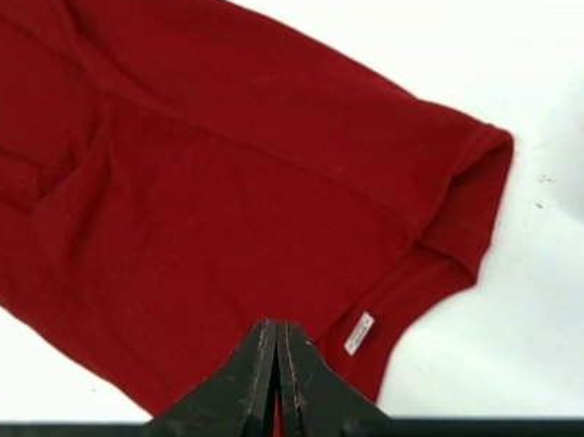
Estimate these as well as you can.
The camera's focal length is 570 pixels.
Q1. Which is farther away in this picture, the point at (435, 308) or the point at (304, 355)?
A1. the point at (435, 308)

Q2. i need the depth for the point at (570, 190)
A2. 14.1 inches

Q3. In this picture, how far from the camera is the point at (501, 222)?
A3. 14.1 inches

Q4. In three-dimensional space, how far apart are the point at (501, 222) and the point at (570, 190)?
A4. 1.8 inches

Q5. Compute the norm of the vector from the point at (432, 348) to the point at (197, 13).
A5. 10.3 inches

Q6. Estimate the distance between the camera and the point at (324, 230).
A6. 14.0 inches

